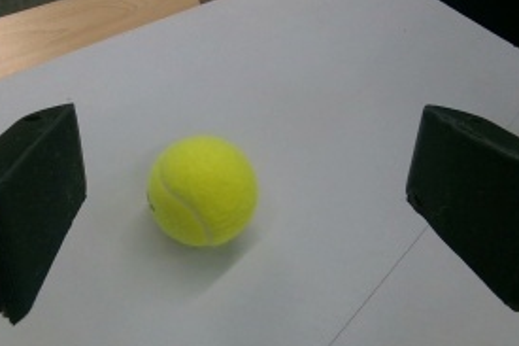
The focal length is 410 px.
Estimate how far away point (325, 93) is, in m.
0.379
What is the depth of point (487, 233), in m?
0.078
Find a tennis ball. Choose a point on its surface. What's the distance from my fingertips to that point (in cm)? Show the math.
Where the fingertips would meet: at (238, 144), depth ≈ 10.8 cm
Tennis ball: at (202, 178), depth ≈ 22.1 cm
Forward = object depth − fingertip depth = 22.1 − 10.8 = 11.3 cm
Right of the fingertips ≈ -1.4 cm
Down from the fingertips ≈ 1.3 cm
Total distance = √(forward² + right² + down²) = √(11.3² + (-1.4)² + 1.3²) = 11.5 cm
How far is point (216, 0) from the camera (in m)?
0.438
